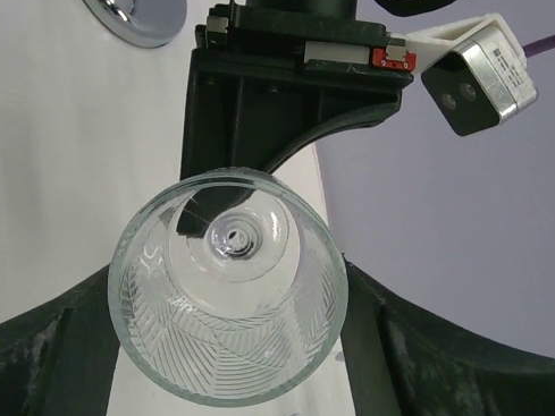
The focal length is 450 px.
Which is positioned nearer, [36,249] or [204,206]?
[204,206]

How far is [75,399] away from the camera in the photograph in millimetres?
100

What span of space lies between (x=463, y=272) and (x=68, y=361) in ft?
1.97

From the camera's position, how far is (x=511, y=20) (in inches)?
23.22

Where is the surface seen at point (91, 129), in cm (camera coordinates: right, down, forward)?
(-16.7, -7.0, 38.9)

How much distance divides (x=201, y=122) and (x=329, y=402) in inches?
20.19

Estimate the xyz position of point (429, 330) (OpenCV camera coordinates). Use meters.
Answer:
(0.030, 0.024, 0.089)

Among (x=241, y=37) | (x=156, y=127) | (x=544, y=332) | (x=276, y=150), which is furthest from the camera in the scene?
(x=544, y=332)

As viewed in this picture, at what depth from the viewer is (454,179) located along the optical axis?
626 millimetres

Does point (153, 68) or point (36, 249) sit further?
point (153, 68)

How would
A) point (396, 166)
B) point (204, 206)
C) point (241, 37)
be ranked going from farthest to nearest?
point (396, 166) > point (241, 37) > point (204, 206)

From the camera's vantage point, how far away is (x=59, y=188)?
0.35 metres

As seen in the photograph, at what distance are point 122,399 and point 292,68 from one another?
29.8 centimetres

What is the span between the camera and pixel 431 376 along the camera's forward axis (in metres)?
0.07

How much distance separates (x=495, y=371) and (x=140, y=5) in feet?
1.65

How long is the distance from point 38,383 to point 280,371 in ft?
0.23

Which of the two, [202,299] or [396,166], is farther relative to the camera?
[396,166]

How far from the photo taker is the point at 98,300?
0.386 ft

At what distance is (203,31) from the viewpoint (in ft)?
0.65

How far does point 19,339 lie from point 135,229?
0.163ft

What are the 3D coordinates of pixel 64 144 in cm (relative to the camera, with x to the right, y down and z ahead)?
(-17.9, -5.4, 36.3)

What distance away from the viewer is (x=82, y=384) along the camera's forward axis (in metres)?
0.10

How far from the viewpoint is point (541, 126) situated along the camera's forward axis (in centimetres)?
56.9
